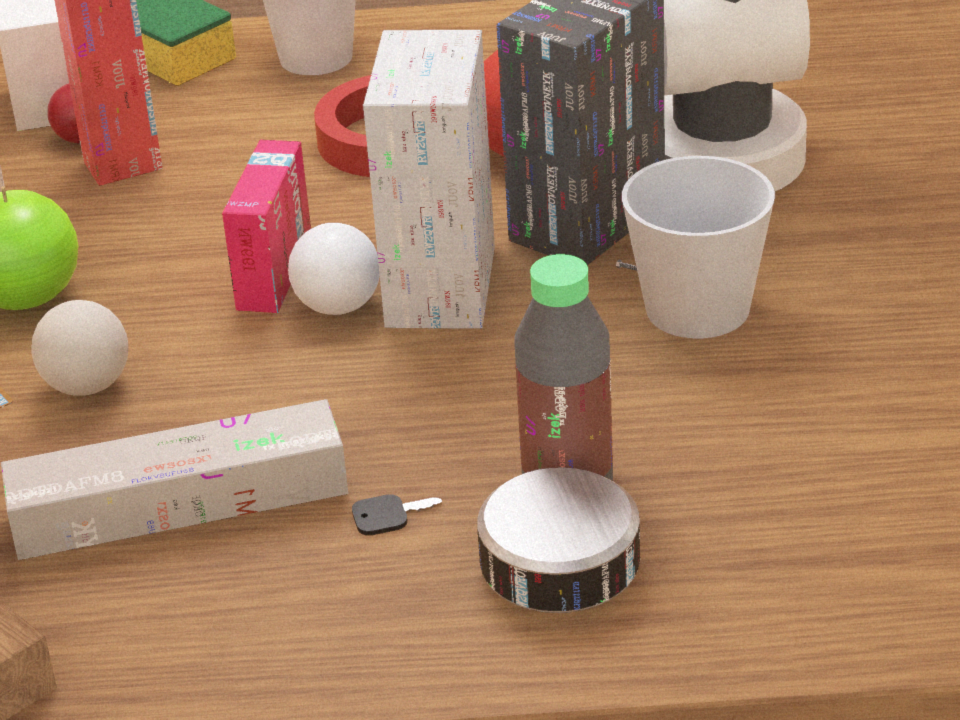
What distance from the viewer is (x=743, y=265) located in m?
1.322

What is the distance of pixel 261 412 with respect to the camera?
1256mm

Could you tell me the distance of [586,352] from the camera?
1172 millimetres

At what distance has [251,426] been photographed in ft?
4.089

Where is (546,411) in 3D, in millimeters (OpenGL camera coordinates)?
(35, -27, -1191)

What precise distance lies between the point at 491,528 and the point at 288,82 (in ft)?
1.904

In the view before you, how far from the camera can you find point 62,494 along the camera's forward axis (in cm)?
120.6

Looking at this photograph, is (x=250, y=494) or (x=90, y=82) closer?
(x=250, y=494)

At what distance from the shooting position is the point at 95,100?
59.13 inches

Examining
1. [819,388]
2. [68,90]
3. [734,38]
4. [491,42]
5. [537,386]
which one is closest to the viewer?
[537,386]

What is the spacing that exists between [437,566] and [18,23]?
0.588m

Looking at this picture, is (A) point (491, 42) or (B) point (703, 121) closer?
(B) point (703, 121)

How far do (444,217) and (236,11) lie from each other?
6.322 ft

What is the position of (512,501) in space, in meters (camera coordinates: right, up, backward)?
(0.017, -0.075, -1.181)

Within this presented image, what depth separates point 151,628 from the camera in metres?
1.168

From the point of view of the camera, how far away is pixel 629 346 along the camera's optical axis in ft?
4.429

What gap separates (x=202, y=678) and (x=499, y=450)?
0.233 m
